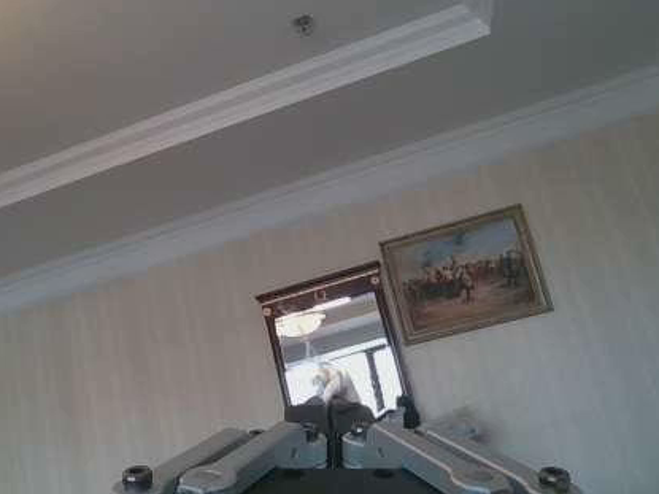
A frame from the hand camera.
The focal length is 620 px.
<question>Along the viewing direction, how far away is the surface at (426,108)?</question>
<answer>About 325.1 centimetres.</answer>
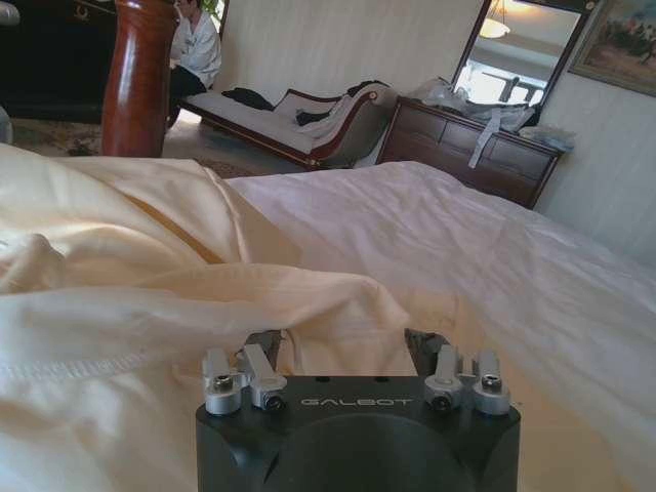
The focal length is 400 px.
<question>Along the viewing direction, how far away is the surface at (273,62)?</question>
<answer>About 383.1 centimetres.</answer>
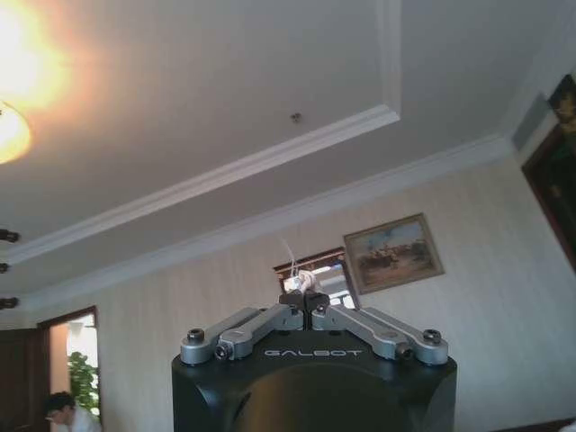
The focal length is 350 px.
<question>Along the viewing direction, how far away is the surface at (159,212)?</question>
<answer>About 322.2 centimetres.</answer>
